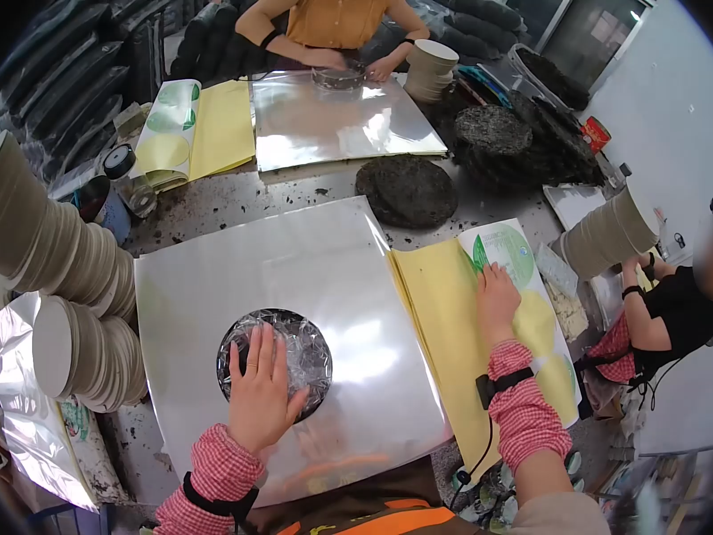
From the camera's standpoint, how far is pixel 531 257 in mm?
540

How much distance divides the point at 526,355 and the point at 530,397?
0.083 metres

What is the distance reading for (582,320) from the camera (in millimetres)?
512

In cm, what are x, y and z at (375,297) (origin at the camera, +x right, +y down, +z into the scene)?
(3.3, 5.4, 48.9)

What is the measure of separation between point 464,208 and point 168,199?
2.406ft

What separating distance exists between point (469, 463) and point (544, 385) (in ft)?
0.695

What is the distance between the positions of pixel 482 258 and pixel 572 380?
0.369 meters

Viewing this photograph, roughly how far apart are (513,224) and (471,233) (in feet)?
0.390

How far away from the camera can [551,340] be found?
46.1 cm

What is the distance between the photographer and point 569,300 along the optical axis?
1.723ft

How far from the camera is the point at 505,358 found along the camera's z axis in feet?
1.319

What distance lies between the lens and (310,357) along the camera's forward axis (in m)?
0.382

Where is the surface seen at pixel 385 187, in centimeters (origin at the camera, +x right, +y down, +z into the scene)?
(6.3, -17.7, 58.5)

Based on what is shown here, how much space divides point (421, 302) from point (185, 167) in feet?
2.068

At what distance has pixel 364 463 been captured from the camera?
1.612 feet

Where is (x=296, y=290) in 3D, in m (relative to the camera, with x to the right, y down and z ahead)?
(-0.106, 0.040, 0.476)

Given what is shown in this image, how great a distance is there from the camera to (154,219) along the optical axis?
0.512 meters

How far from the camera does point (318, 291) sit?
18.83 inches
